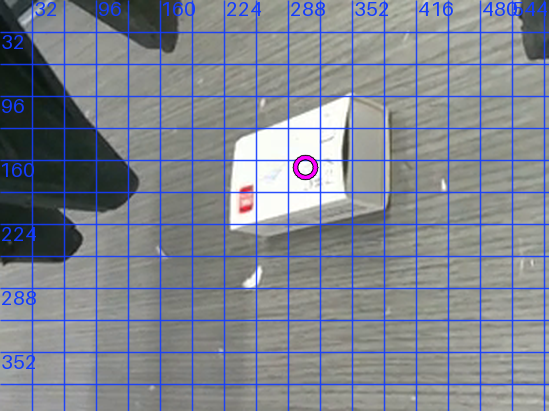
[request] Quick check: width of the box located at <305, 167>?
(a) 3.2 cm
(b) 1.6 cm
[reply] a
